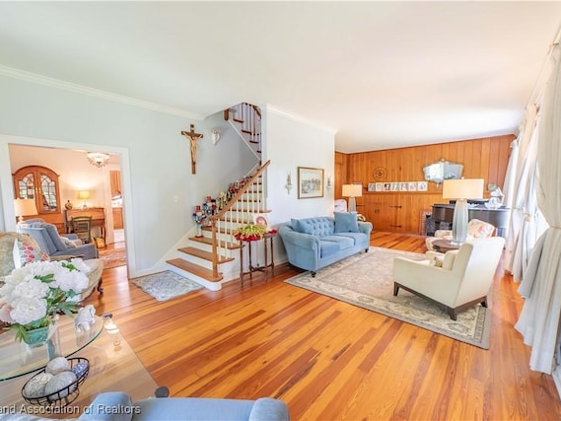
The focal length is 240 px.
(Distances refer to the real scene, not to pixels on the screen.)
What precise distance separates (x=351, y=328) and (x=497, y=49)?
10.7ft

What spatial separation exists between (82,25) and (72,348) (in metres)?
2.56

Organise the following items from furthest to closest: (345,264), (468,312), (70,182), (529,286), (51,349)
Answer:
(70,182) > (345,264) > (468,312) > (529,286) > (51,349)

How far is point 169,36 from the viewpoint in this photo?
217 cm

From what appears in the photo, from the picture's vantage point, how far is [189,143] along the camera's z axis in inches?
176

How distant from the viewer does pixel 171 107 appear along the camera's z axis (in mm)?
4098

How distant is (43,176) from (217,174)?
15.2 ft

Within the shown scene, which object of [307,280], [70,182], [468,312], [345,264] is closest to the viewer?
[468,312]

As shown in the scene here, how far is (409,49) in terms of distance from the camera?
2.44 meters

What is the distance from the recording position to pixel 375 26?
207 cm

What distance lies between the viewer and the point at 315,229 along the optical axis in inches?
183

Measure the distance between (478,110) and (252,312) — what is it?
524 cm

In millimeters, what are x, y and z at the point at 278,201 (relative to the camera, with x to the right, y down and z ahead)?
(-47, -167, 4465)

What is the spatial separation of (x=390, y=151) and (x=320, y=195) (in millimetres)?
4047

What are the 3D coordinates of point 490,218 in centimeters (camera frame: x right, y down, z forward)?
(432, 16, 494)

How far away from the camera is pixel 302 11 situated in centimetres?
188

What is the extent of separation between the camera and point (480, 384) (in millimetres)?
1762

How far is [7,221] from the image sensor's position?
276cm

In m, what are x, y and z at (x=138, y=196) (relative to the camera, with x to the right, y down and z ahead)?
(-2.37, -0.23, 3.89)

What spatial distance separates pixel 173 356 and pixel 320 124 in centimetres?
482

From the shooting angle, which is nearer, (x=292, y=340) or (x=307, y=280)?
(x=292, y=340)

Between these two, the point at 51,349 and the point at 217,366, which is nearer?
the point at 51,349

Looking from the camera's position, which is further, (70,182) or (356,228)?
(70,182)
